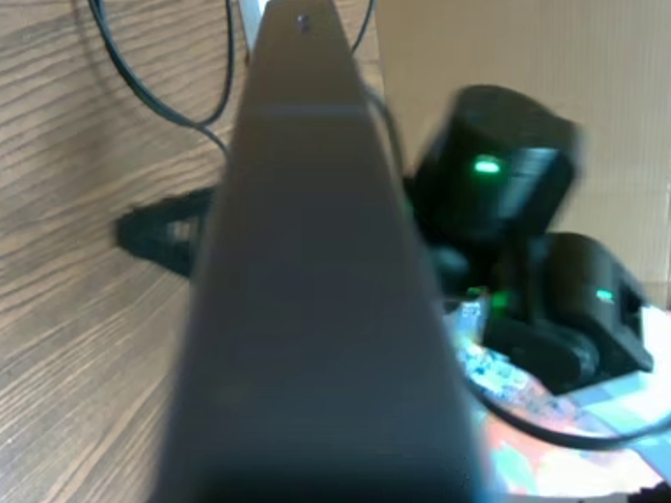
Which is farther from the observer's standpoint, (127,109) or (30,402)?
(127,109)

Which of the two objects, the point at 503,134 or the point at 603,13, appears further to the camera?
the point at 603,13

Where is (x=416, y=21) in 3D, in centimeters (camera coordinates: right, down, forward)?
(12.6, -36.2, 90.0)

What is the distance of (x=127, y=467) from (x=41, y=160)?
0.783 feet

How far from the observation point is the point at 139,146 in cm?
43.1

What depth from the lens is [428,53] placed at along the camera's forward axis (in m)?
0.911

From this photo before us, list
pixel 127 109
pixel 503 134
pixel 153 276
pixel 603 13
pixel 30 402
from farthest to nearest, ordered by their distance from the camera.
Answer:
pixel 603 13
pixel 153 276
pixel 127 109
pixel 30 402
pixel 503 134

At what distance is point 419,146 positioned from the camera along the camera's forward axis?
976mm

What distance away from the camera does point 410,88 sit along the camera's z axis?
947 mm

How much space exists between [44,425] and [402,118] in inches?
30.12

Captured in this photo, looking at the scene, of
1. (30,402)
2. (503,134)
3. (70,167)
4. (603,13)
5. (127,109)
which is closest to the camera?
(503,134)

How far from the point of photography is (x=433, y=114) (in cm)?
94.5

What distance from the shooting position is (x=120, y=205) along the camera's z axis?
414 millimetres

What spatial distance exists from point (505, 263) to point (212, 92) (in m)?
0.327

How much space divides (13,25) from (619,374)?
404 millimetres

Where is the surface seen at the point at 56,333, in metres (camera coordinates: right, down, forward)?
(-0.184, 0.054, 0.366)

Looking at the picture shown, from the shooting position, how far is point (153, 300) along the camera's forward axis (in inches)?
17.76

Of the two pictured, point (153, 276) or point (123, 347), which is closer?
point (123, 347)

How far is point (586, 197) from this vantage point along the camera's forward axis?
898 mm

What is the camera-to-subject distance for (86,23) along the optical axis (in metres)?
0.381

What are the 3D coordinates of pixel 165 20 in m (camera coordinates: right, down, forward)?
(-0.139, -0.190, 0.455)

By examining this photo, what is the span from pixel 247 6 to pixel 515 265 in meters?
0.388

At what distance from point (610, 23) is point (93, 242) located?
2.445 ft
